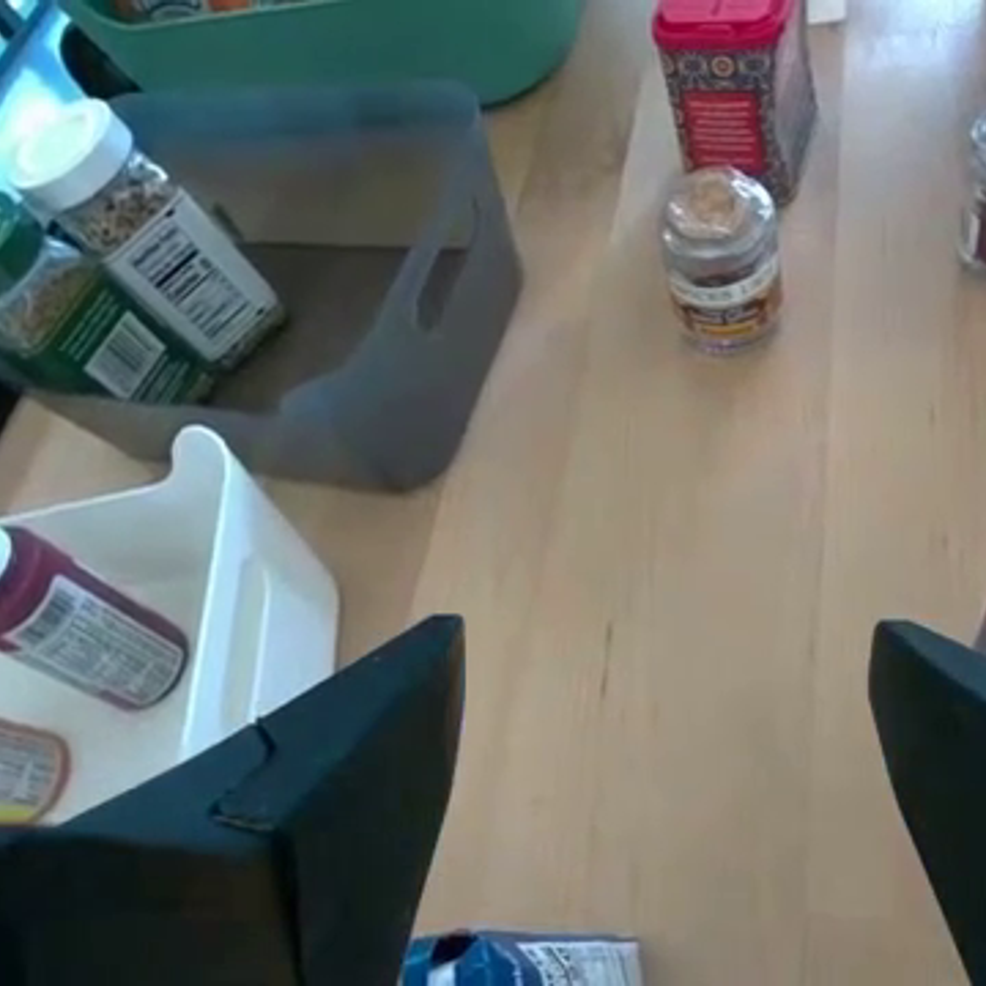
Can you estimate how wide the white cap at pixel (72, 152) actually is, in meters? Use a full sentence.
The estimated width of the white cap at pixel (72, 152) is 0.043 meters.

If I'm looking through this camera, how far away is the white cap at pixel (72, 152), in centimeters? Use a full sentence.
The camera sees the white cap at pixel (72, 152) at a depth of 31.1 centimeters.

